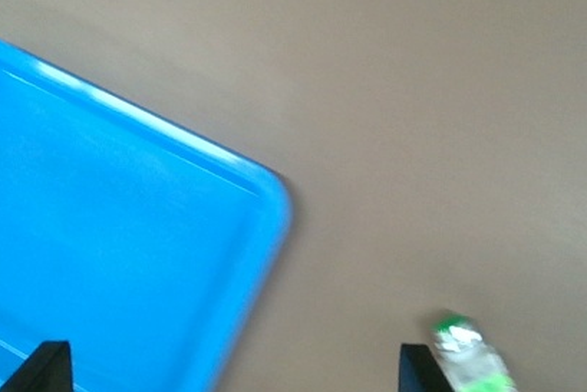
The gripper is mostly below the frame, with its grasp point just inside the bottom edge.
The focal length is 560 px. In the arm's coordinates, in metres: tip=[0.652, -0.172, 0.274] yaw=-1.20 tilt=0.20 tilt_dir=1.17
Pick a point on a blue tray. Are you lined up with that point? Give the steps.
Blue tray: at (38, 208)
Going straight down, the gripper lands at: (308, 259)
Gap right in the picture ≈ -0.232 m
Gap up in the picture ≈ 0.042 m
Picture right, in the arm's axes = (cos(yaw), sin(yaw)) = (cos(-1.20), sin(-1.20)) = (0.362, -0.932)
Picture up, in the arm's axes = (-sin(yaw), cos(yaw)) = (0.932, 0.362)
Move = gap right * picture right + gap up * picture up = -0.232 * (0.362, -0.932) + 0.042 * (0.932, 0.362) = (-0.045, 0.231) m
Target = tip + move = (0.652, -0.172) + (-0.045, 0.231) = (0.607, 0.059) m
Distance to move = sqrt((-0.045)^2 + 0.231^2) = 0.235 m
Lined up (within 0.02 m)? 0.235 >= 0.02, so no
